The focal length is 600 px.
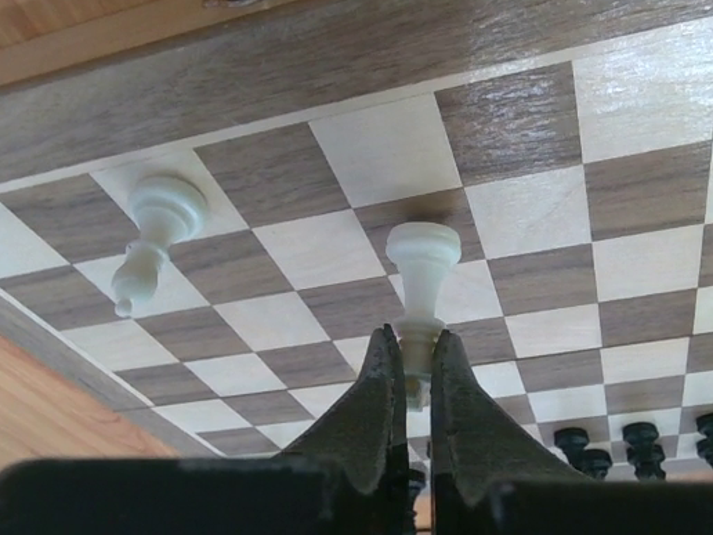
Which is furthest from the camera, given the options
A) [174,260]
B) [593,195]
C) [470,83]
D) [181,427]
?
[181,427]

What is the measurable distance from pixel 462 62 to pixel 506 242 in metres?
0.059

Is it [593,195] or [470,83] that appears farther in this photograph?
[593,195]

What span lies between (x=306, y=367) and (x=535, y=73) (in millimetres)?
144

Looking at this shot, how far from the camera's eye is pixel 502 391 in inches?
9.32

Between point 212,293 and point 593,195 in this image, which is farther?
point 212,293

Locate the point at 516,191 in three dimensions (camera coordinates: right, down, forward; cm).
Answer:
(4.2, -2.0, 15.3)

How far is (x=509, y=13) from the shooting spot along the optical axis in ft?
0.380

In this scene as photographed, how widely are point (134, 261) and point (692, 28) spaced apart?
0.134 metres

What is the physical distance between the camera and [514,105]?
0.133 m

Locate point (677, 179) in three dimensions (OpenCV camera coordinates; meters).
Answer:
(0.082, -0.023, 0.144)

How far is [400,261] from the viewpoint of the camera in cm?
15.6

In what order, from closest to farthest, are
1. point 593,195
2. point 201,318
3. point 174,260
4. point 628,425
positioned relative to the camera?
point 593,195 → point 174,260 → point 201,318 → point 628,425

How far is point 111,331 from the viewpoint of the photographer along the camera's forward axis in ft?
0.728

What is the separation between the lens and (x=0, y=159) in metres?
0.161

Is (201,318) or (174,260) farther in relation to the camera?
(201,318)

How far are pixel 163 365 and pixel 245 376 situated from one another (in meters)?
0.031

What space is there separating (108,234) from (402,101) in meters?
0.097

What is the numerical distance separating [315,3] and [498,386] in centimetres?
16.4

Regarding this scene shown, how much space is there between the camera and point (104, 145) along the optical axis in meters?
0.155

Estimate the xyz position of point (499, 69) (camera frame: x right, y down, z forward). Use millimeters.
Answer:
(31, -43, 126)

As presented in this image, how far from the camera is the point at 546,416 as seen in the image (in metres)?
0.251

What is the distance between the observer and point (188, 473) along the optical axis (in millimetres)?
35
